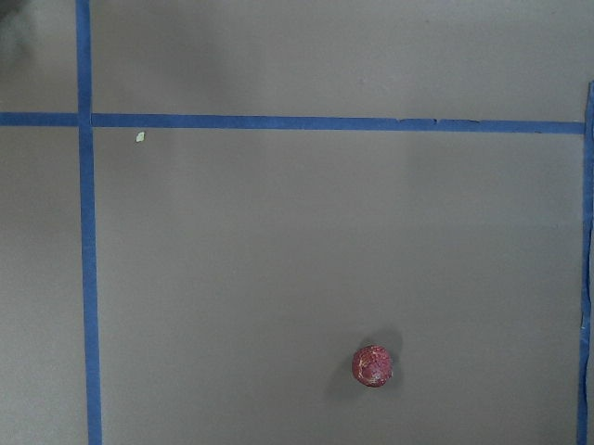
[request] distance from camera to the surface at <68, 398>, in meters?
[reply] around 0.318 meters
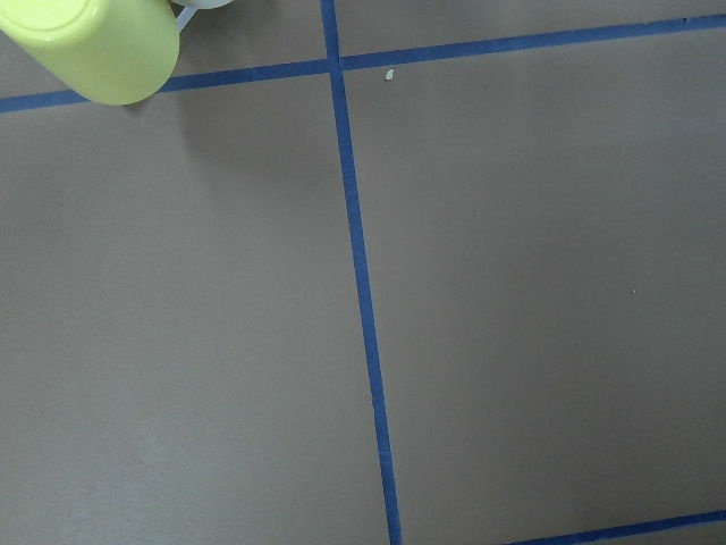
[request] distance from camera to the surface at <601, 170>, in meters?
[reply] around 0.402 meters
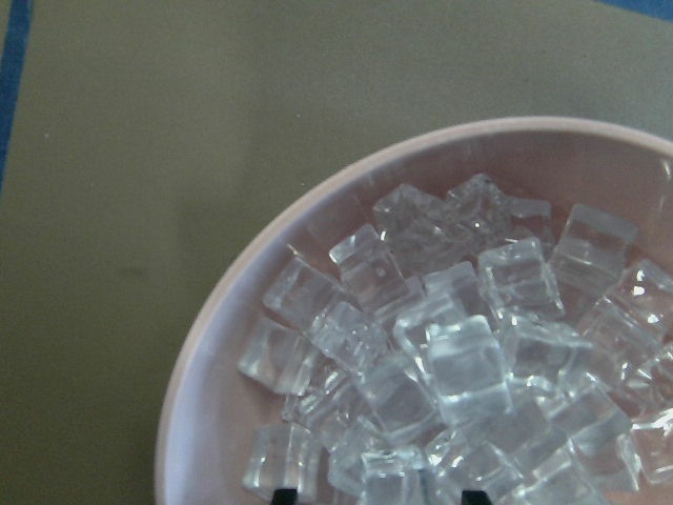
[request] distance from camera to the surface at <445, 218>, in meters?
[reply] around 0.174 meters
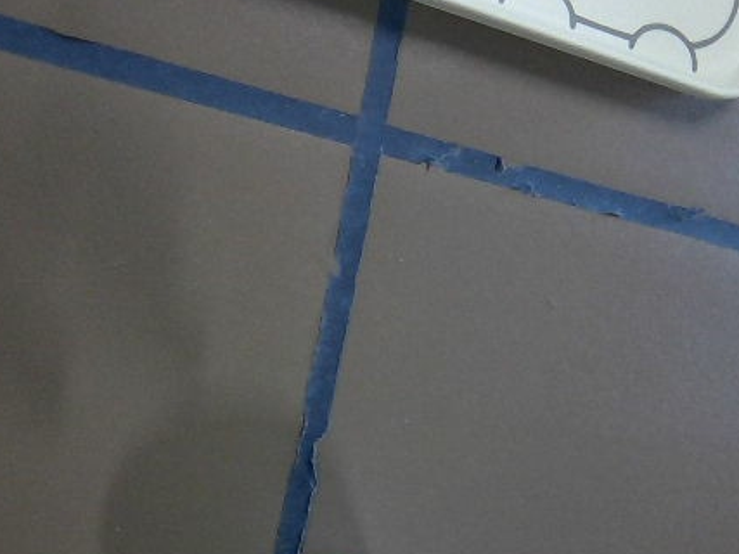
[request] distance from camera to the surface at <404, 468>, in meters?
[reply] around 0.268 meters
